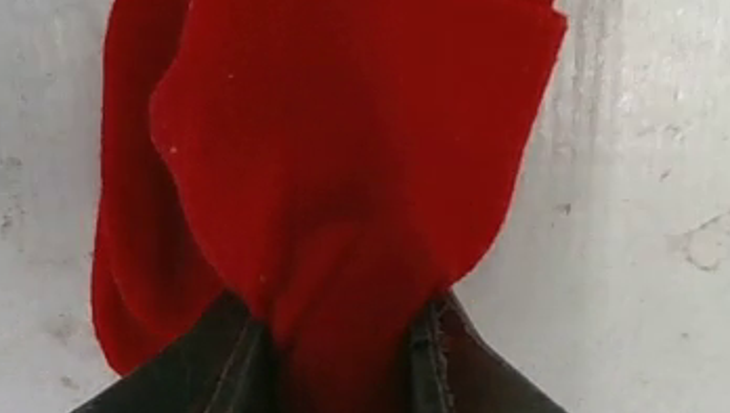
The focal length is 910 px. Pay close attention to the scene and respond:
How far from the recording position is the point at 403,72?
0.107 metres

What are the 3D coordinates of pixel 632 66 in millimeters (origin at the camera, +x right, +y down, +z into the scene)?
(44, -23, 149)

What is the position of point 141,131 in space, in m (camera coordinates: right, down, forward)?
(-0.033, -0.011, 0.133)

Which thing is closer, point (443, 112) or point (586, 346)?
point (443, 112)

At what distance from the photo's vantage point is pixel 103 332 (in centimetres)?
14.9

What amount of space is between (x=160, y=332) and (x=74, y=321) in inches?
0.97

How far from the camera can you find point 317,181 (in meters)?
0.109

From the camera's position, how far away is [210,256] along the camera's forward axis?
4.51 inches

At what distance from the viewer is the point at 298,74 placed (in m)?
0.107

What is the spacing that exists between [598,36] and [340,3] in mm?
59

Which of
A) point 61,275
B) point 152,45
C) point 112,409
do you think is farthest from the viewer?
point 61,275

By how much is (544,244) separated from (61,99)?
0.084m

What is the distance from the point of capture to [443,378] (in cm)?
9.5

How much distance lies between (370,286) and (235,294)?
0.076 feet

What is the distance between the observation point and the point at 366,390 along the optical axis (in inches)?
4.51

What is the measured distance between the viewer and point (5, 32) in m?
0.139

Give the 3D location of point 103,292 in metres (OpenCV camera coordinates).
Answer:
(-0.042, 0.014, 0.146)

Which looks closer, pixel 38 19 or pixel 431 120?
pixel 431 120

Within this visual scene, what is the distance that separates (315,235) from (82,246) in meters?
0.059

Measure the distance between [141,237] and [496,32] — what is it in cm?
6.2

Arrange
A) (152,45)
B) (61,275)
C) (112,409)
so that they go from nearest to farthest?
1. (112,409)
2. (152,45)
3. (61,275)

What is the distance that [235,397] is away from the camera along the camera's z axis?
0.306 feet
